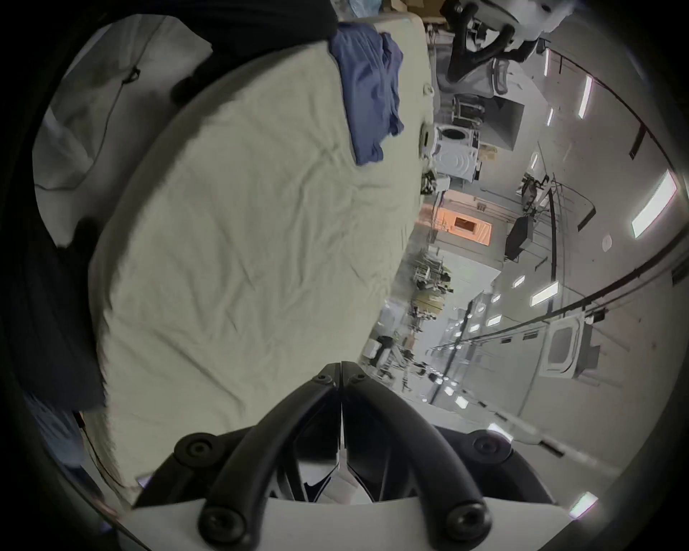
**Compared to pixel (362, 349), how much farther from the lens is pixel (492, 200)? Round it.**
501 centimeters, approximately.

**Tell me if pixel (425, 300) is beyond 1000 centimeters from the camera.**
no

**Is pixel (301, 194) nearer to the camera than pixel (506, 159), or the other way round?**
Pixel (301, 194) is nearer.

